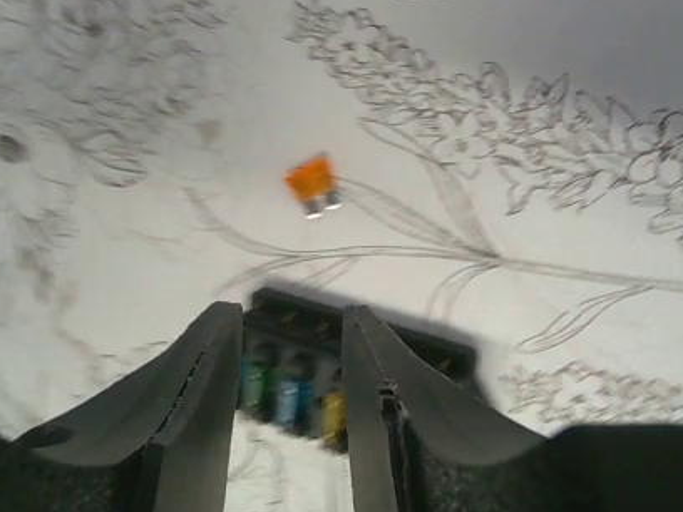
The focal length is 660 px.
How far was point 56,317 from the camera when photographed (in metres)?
0.339

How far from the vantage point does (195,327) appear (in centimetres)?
12.1

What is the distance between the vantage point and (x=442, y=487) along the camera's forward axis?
0.054 meters

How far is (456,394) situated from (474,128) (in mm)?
146

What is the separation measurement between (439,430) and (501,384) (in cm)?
16.7

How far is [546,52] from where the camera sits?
20.9 centimetres

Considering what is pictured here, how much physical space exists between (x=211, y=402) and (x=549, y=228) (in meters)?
0.153

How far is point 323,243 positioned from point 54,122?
15.4 centimetres

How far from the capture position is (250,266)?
0.276m

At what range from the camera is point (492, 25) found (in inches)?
8.41

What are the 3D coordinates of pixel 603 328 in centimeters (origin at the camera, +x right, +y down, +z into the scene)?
(8.5, 2.4, 21.9)

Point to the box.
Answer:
[421,345]

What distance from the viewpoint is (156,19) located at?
0.887ft

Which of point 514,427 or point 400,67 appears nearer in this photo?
point 514,427

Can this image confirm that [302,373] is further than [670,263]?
Yes

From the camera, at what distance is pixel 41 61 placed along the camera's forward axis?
0.305 m

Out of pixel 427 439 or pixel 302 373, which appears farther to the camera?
pixel 302 373

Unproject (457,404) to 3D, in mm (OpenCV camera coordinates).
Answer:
(16, 20, 91)
